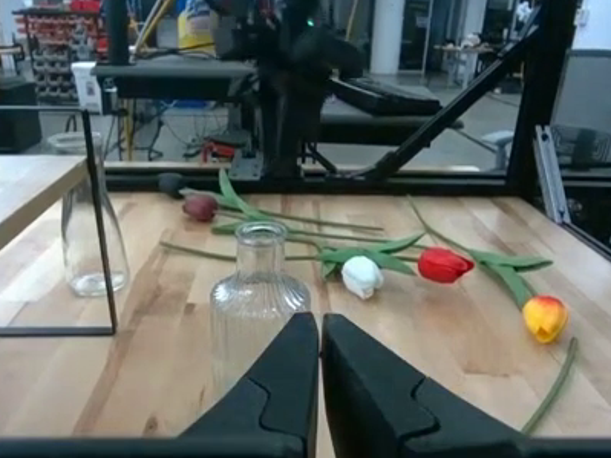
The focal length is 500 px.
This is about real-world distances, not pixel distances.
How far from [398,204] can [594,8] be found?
244.5cm

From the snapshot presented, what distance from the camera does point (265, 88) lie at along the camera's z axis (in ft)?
1.861

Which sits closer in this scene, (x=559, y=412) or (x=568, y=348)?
(x=559, y=412)

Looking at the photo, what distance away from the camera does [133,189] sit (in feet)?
2.232

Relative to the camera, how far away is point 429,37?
3528 millimetres

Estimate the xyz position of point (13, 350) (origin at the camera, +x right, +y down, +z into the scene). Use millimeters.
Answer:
(-219, 90, 352)

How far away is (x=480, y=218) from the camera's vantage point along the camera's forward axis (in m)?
0.632

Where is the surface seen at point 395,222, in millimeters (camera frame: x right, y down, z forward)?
(107, -7, 607)

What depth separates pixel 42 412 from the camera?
11.80 inches

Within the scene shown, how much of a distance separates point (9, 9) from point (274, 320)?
12.921ft

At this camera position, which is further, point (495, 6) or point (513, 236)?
point (495, 6)

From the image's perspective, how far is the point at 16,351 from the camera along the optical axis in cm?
35.3

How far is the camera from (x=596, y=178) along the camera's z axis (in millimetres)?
714

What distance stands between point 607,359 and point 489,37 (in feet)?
11.787

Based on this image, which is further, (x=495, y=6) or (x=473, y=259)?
(x=495, y=6)

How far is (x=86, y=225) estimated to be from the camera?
39.4 centimetres

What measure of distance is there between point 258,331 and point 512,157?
56.5cm

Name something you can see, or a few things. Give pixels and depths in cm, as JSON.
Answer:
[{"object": "ribbed vase", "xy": [259, 281], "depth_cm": 27.1}]
